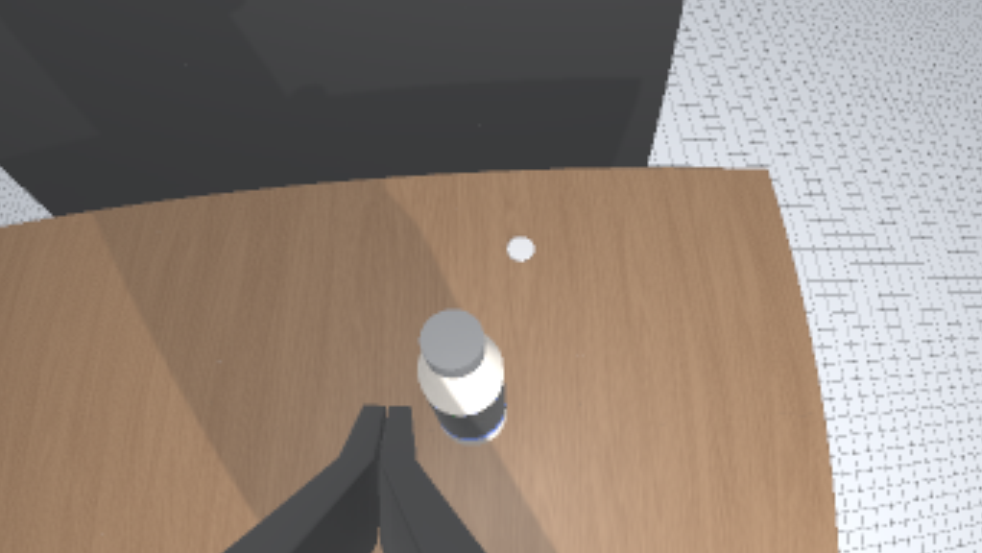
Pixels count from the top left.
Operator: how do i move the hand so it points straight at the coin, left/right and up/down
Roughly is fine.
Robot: right: 76 mm; up: 13 mm
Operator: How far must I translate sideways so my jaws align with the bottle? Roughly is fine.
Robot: right: 26 mm
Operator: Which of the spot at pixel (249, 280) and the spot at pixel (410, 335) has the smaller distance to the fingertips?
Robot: the spot at pixel (410, 335)
